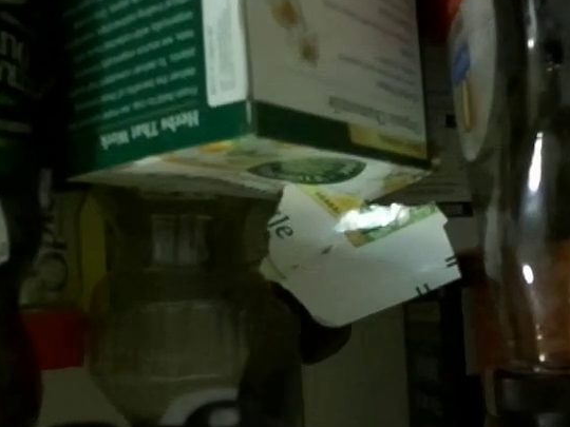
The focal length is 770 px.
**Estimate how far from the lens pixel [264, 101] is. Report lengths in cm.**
around 17.1 cm

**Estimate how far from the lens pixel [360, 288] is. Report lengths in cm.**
around 24.7 cm

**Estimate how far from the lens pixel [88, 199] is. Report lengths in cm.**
around 31.3 cm

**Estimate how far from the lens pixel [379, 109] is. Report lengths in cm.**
around 20.6 cm

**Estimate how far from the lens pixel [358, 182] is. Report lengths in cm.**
around 22.0 cm

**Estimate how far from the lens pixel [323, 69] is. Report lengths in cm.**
around 18.9 cm

